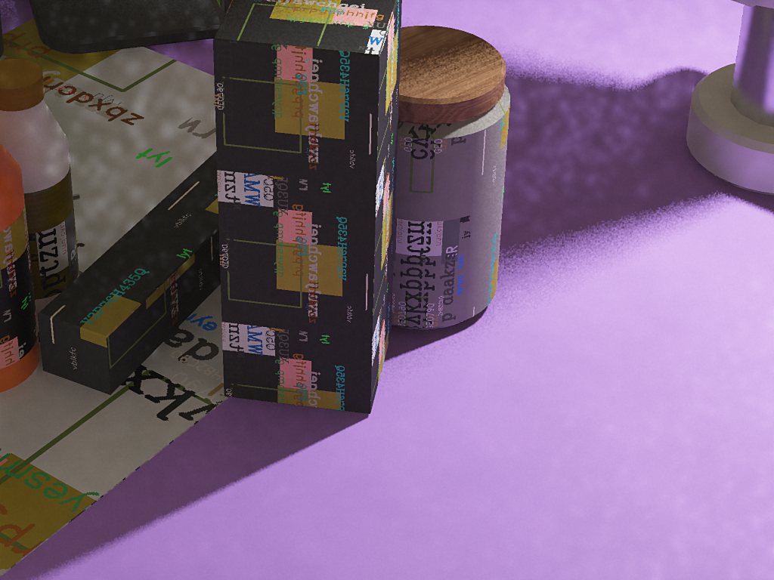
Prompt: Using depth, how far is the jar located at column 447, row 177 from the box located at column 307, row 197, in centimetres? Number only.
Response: 9.7

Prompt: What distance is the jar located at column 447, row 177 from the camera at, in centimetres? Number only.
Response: 100.4

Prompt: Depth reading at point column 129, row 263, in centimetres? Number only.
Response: 104.5

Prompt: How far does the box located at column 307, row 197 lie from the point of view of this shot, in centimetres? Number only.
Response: 93.7

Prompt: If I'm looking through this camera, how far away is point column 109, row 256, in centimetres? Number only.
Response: 104.9

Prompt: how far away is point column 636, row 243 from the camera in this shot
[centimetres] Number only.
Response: 113.9

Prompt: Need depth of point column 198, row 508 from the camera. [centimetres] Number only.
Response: 95.2

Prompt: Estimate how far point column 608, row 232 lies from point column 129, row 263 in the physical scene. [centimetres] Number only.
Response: 28.3

